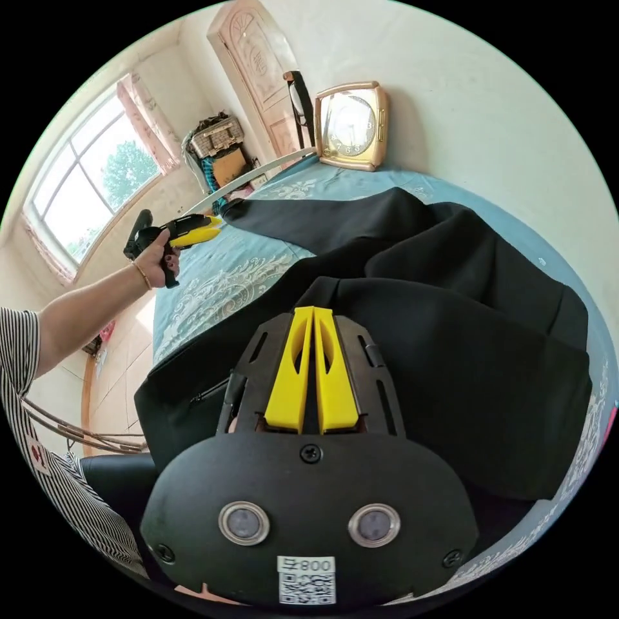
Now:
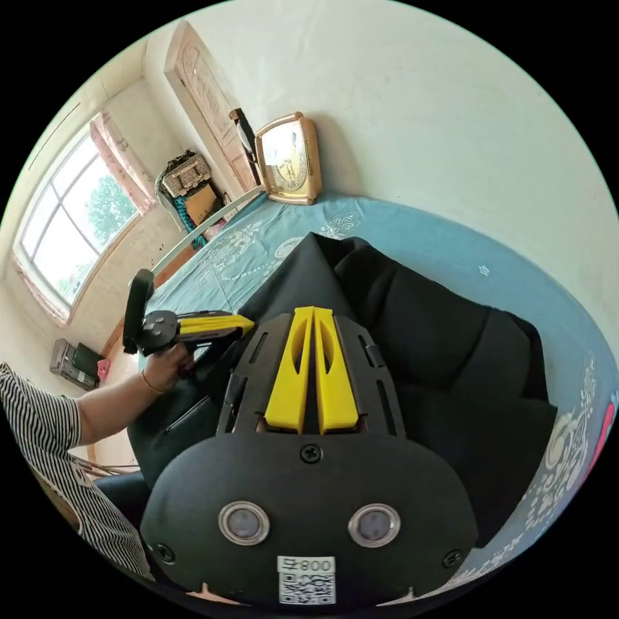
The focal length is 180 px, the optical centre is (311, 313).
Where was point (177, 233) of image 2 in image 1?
[199, 196]
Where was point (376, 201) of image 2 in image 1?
[441, 181]
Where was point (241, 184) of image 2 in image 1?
[276, 150]
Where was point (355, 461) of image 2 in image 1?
on the gripper
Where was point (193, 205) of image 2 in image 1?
[220, 167]
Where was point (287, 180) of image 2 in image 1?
[346, 145]
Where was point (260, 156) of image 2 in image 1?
[317, 117]
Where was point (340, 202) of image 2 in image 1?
[406, 175]
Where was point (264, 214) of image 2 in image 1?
[316, 174]
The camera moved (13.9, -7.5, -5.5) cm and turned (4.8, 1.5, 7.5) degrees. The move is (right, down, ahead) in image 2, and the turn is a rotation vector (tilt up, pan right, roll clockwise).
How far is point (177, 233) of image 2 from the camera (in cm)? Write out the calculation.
Same point in image 1: (199, 196)
Lens distortion: too large to triangulate
Depth ≈ 204.7 cm
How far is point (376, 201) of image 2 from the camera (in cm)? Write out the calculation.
Same point in image 1: (441, 181)
Lens distortion: too large to triangulate
Depth ≈ 48.1 cm
